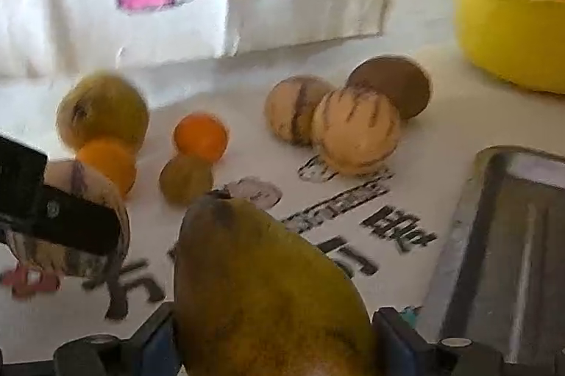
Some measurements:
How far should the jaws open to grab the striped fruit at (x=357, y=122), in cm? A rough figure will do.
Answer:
5 cm
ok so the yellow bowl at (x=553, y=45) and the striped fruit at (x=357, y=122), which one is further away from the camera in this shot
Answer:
the yellow bowl
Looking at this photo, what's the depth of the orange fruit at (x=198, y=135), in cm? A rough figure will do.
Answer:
33 cm
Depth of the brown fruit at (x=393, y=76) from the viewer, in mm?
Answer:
387 mm
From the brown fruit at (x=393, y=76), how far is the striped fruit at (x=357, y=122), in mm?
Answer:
93 mm
